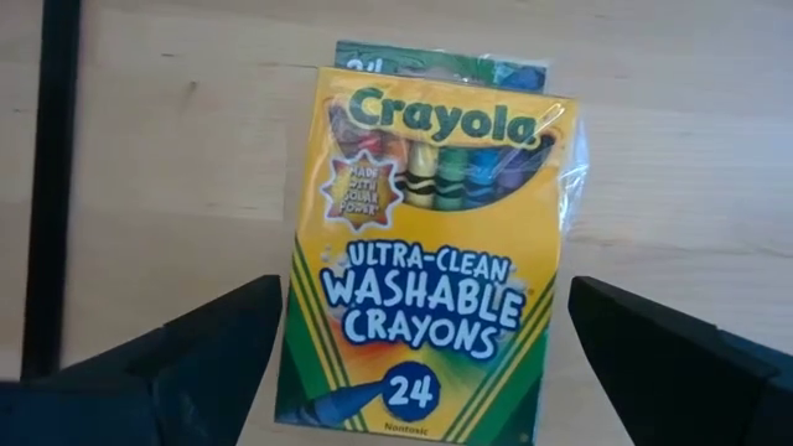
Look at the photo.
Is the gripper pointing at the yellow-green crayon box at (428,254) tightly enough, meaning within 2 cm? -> Yes.
